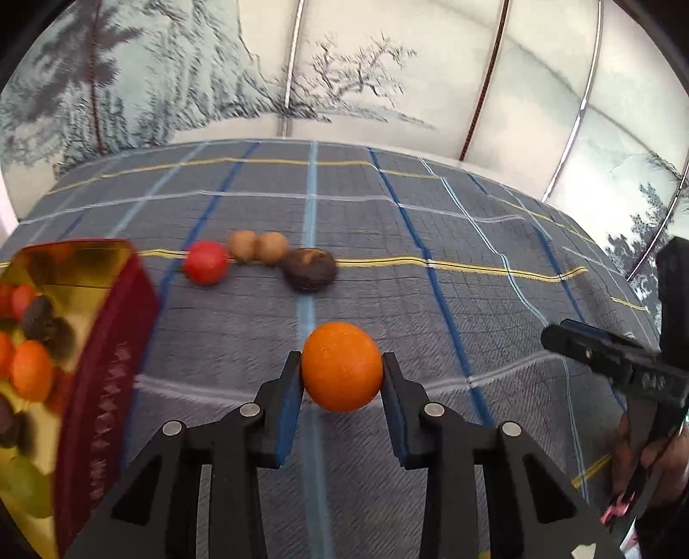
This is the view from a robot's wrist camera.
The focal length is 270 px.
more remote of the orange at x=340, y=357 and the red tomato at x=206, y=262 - The red tomato.
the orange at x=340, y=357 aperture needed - 3.3 centimeters.
